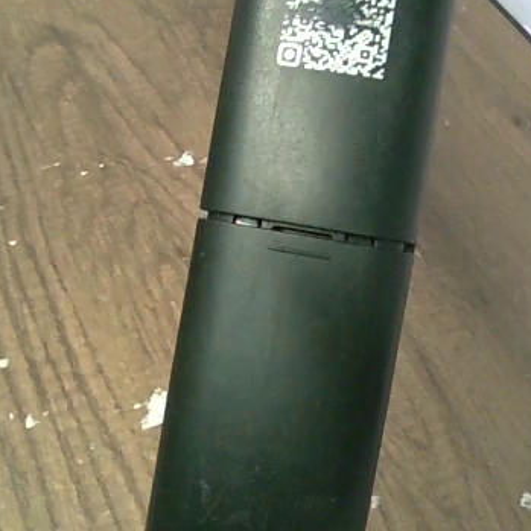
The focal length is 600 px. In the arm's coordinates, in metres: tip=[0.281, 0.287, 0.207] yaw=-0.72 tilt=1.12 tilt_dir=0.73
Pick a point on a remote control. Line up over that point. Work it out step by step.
Remote control: pixel (312, 254)
Going straight down, the gripper lands at: (280, 462)
Gap right in the image ≈ 0.000 m
Gap up in the image ≈ 0.028 m
Image right, in the arm's axes = (cos(yaw), sin(yaw)) = (cos(-0.72), sin(-0.72)) = (0.752, -0.659)
Image up, in the arm's axes = (-sin(yaw), cos(yaw)) = (0.659, 0.752)
Move = gap right * image right + gap up * image up = 0.000 * (0.752, -0.659) + 0.028 * (0.659, 0.752) = (0.018, 0.021) m
New position = tip + move = (0.281, 0.287) + (0.018, 0.021) = (0.299, 0.308) m
Length of the move = sqrt(0.018^2 + 0.021^2) = 0.028 m
Lined up before moving (within 0.02 m)? 0.028 >= 0.02, so no
